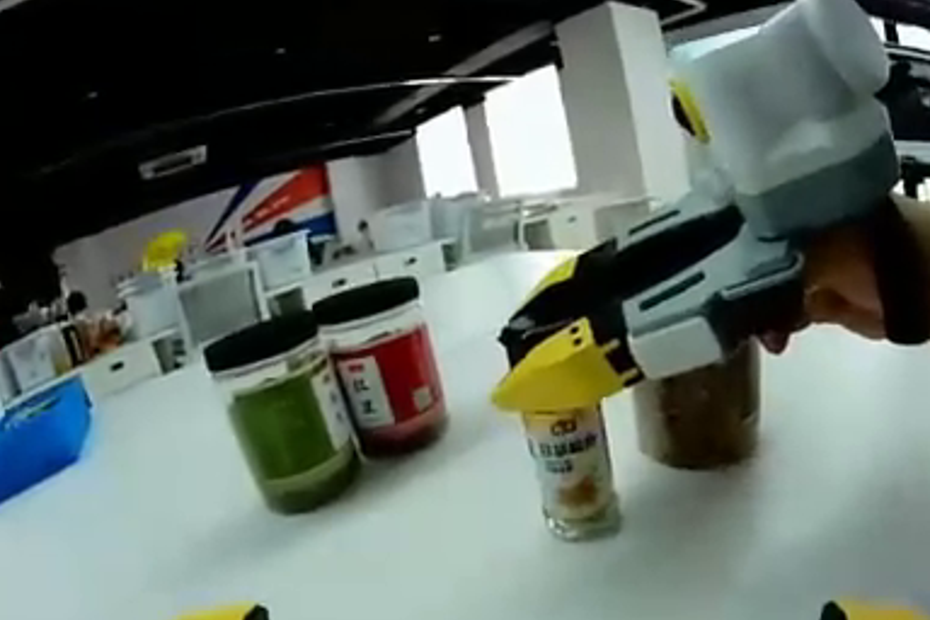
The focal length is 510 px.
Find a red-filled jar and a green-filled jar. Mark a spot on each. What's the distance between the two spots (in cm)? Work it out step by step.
Red-filled jar: pixel (371, 323), depth ≈ 33.9 cm
Green-filled jar: pixel (270, 369), depth ≈ 28.5 cm
Difference across the image ≈ 5.9 cm
Depth difference = 33.9 - 28.5 = 5.4 cm
Straight-line distance = √(difference across the image² + depth difference²) = √(5.9² + 5.4²) = 8.0 cm
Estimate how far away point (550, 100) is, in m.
5.022
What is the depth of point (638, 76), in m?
3.889
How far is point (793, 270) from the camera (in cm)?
15.2
